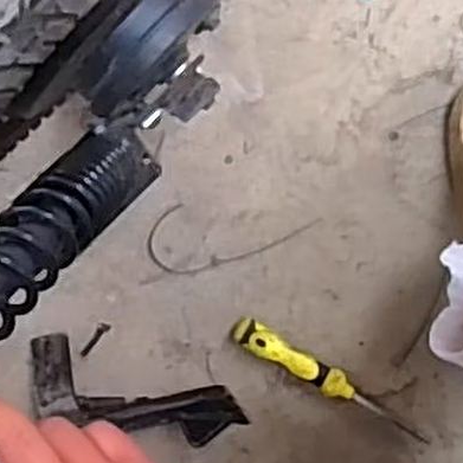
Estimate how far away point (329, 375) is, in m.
0.827
